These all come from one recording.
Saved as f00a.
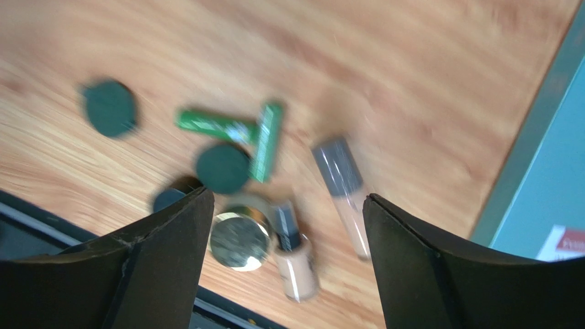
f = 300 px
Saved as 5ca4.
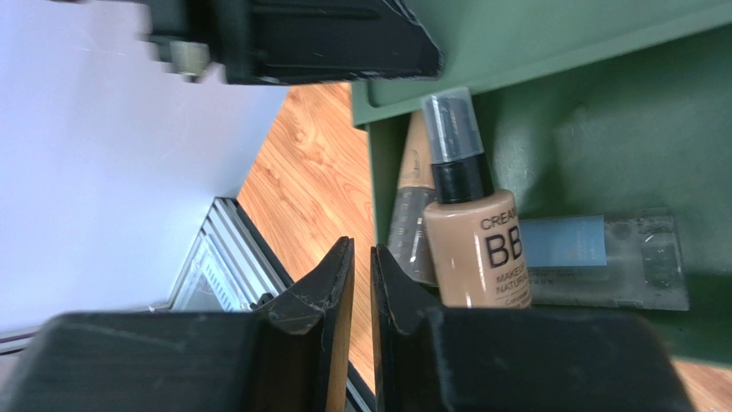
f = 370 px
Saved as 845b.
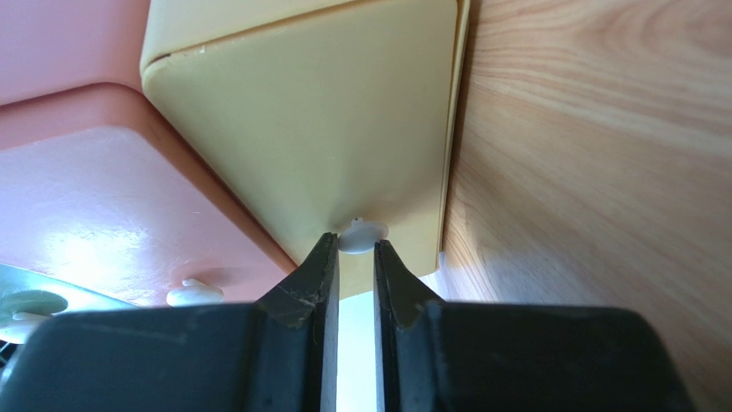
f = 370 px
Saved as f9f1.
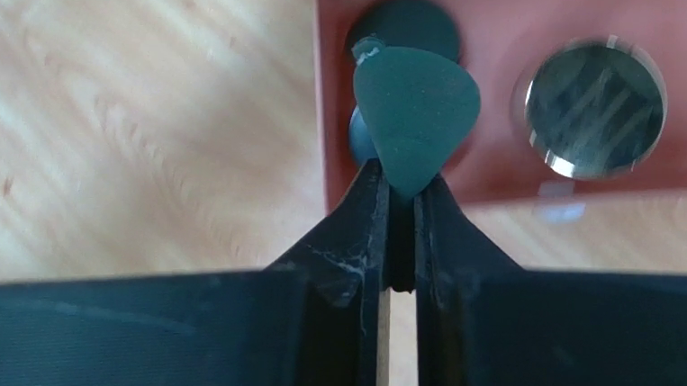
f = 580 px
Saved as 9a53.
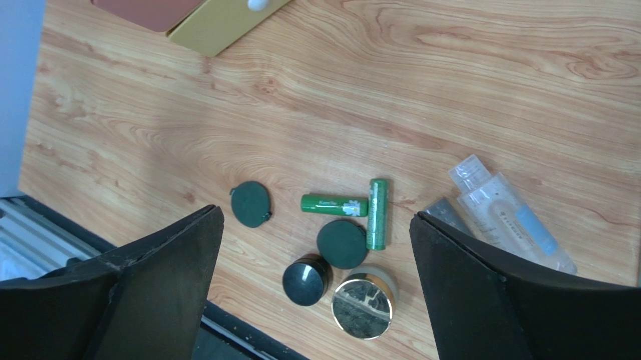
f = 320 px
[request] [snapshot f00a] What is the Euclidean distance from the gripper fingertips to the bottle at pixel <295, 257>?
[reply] 13.3cm
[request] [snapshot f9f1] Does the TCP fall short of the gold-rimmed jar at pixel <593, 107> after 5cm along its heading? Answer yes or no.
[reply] yes
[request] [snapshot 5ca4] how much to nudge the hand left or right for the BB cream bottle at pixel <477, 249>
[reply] right: 4.5cm
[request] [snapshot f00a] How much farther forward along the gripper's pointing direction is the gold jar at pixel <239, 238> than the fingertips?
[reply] 2.6cm
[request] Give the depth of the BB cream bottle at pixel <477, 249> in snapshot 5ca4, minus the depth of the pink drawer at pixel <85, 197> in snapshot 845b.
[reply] 4.6cm
